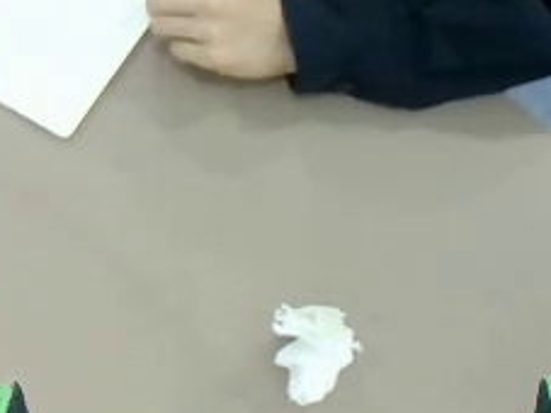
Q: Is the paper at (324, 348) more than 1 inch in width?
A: yep
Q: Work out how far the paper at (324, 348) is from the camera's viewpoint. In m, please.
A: It's roughly 0.580 metres from the lens.
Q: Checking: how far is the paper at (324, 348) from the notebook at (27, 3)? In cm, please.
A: Close to 35.4 centimetres.
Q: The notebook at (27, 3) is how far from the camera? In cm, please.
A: Roughly 65.3 centimetres from the viewpoint.
